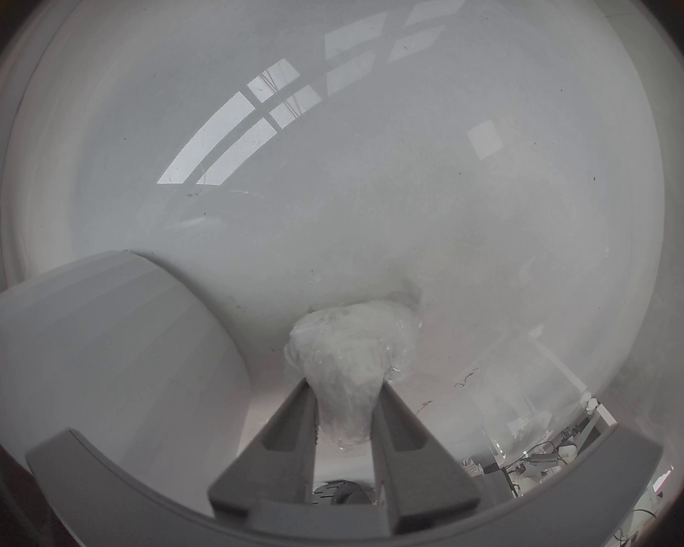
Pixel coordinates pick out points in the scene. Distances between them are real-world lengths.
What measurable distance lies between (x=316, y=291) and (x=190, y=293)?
0.081 m

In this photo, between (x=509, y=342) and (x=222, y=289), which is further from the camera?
(x=509, y=342)

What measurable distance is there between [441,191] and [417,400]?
17.4 centimetres

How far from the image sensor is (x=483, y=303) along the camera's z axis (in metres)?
0.123

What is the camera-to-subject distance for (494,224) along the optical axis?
103 millimetres

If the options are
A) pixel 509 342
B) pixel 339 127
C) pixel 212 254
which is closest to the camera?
pixel 339 127

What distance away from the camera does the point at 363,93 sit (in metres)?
0.076

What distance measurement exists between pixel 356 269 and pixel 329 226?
2.8cm

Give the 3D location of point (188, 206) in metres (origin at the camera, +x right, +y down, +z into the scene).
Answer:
(-0.087, -0.038, 0.092)

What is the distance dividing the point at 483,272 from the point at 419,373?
9.2cm

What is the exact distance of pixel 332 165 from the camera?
0.090 metres

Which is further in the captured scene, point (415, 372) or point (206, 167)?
point (415, 372)

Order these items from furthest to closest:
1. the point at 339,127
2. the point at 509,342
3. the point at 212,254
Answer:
the point at 509,342 → the point at 212,254 → the point at 339,127

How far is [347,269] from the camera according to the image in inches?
4.34

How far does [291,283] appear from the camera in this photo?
4.40 inches

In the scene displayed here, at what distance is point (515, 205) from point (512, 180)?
0.016 metres

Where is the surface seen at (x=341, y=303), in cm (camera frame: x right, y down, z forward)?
(0.0, 1.8, 11.8)

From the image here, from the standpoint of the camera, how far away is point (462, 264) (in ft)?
0.365

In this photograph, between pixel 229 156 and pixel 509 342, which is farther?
pixel 509 342

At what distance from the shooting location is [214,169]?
86 millimetres

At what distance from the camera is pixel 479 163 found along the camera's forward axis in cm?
8.9

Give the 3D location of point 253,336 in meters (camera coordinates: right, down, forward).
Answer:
(-0.061, 0.043, 0.125)

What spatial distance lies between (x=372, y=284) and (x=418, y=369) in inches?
3.41
